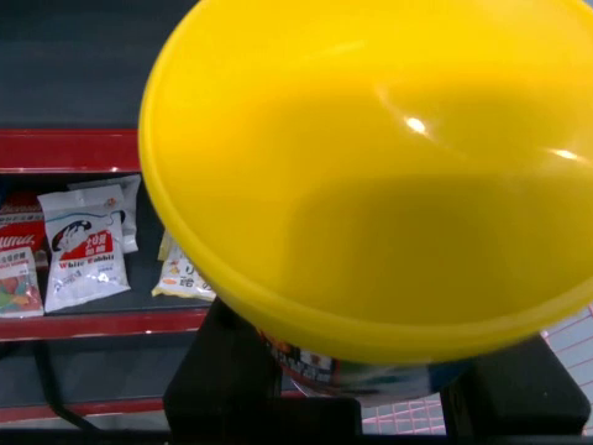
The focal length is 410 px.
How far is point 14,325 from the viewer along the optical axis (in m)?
0.71

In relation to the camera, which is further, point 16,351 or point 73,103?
point 16,351

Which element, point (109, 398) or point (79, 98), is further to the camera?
point (109, 398)

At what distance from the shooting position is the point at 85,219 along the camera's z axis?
2.492ft

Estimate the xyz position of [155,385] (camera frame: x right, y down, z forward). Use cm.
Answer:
(-35.3, 40.9, 103.8)

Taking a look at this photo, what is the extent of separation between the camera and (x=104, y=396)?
102.8cm

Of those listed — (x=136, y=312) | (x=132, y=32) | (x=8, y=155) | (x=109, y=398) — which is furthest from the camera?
(x=109, y=398)

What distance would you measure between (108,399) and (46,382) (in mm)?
159

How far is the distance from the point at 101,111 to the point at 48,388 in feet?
3.03

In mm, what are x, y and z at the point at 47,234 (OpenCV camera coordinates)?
(-441, 22, 747)

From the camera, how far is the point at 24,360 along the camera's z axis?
106.9 cm

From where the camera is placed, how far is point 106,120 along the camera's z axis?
37.7 cm

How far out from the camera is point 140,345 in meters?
1.08

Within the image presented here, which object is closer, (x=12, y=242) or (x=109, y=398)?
(x=12, y=242)

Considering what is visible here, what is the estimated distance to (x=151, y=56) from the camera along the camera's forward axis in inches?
17.51

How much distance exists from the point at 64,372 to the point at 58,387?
0.115 ft

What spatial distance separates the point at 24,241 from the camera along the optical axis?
2.424 feet

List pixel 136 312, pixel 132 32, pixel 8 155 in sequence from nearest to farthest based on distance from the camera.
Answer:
pixel 8 155 → pixel 132 32 → pixel 136 312

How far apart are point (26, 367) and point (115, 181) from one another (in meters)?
0.60

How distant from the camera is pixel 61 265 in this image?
72.8 cm

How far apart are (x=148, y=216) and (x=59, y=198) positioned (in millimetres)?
155

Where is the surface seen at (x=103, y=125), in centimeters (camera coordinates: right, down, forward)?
(-17.2, -8.6, 37.4)

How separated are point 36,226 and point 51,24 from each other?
16.24 inches
